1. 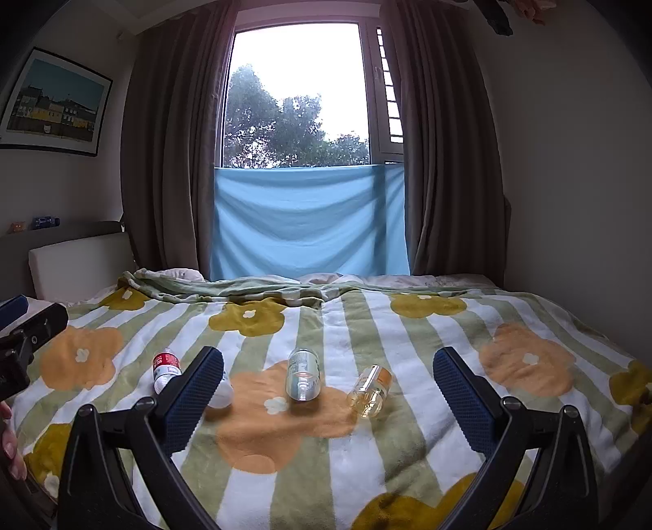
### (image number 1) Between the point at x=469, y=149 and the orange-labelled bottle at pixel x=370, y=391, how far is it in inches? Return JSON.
{"answer_in": 50.4}

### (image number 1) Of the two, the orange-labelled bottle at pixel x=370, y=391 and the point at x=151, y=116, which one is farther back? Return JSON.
{"answer": "point at x=151, y=116"}

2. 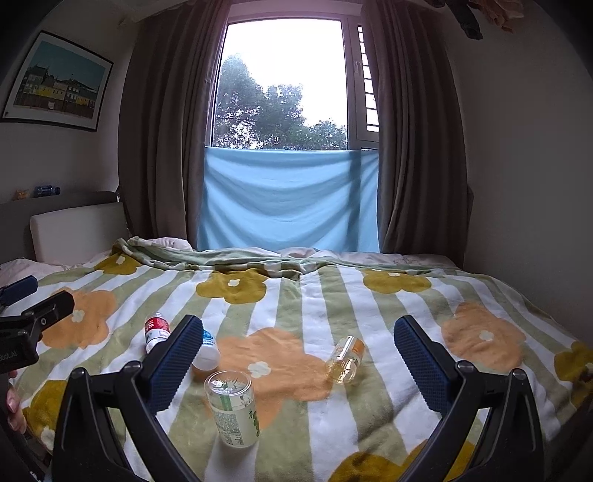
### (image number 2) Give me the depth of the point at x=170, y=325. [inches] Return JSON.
{"answer_in": 19.6}

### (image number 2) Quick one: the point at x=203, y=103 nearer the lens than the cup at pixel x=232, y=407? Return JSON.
{"answer": false}

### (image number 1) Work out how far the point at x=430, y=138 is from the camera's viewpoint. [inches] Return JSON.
{"answer_in": 39.5}

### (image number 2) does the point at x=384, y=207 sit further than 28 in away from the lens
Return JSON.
{"answer": true}

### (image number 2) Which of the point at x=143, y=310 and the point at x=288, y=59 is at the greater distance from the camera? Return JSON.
{"answer": "point at x=288, y=59"}

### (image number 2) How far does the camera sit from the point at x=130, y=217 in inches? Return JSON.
{"answer_in": 42.1}

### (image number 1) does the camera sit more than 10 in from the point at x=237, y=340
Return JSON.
{"answer": true}

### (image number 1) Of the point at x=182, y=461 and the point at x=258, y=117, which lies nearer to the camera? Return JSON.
{"answer": "point at x=182, y=461"}

